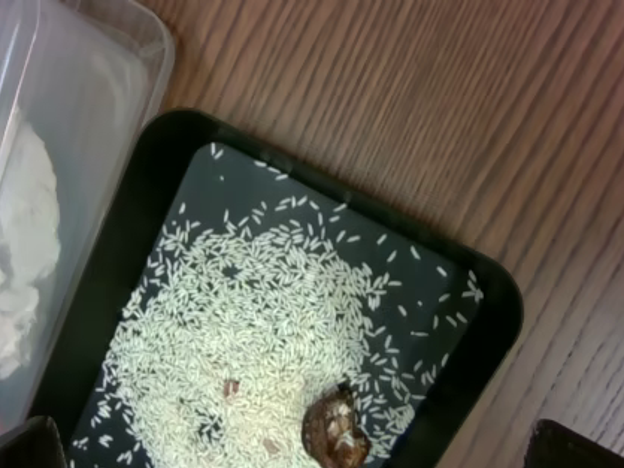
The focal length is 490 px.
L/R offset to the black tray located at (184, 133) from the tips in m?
Looks like 0.054 m to the left.
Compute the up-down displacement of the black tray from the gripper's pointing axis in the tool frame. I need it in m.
0.031 m up in the wrist view.
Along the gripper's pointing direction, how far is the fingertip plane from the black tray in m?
0.175 m.
